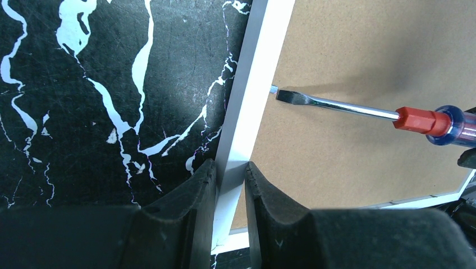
Operator: Lateral offset direction of the screwdriver relative to the TCP: left or right?
A. right
B. left
Robot: A
